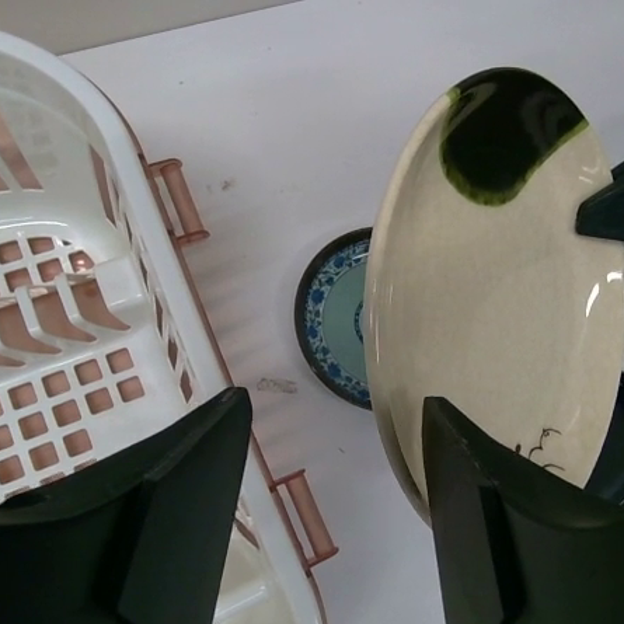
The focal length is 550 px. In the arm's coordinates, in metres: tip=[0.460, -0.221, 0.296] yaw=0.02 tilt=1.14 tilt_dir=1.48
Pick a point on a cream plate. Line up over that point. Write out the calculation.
Cream plate: pixel (497, 307)
Spot straight below the gripper: (260, 451)
Offset right in the picture: about 0.064 m
Offset up in the picture: about 0.040 m
Picture right, in the arm's axes = (cos(yaw), sin(yaw)) = (cos(0.02), sin(0.02)) = (1.000, 0.020)
Picture up, in the arm's axes = (-sin(yaw), cos(yaw)) = (-0.020, 1.000)
Move = offset right * picture right + offset up * picture up = 0.064 * (1.000, 0.020) + 0.040 * (-0.020, 1.000) = (0.063, 0.041) m
New position = tip + move = (0.460, -0.221) + (0.063, 0.041) = (0.523, -0.180) m
Distance to move = sqrt(0.063^2 + 0.041^2) = 0.075 m
Lined up already (within 0.02 m)? 0.075 >= 0.02, so no
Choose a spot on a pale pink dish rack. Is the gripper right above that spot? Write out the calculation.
Pale pink dish rack: pixel (60, 337)
Spot straight below the gripper: (260, 451)
Offset right in the picture: about -0.136 m
Offset up in the picture: about 0.069 m
Picture right, in the arm's axes = (cos(yaw), sin(yaw)) = (cos(0.02), sin(0.02)) = (1.000, 0.020)
Picture up, in the arm's axes = (-sin(yaw), cos(yaw)) = (-0.020, 1.000)
Move = offset right * picture right + offset up * picture up = -0.136 * (1.000, 0.020) + 0.069 * (-0.020, 1.000) = (-0.137, 0.066) m
New position = tip + move = (0.460, -0.221) + (-0.137, 0.066) = (0.323, -0.155) m
Distance to move = sqrt((-0.137)^2 + 0.066^2) = 0.152 m
Lined up (within 0.02 m)? 0.152 >= 0.02, so no
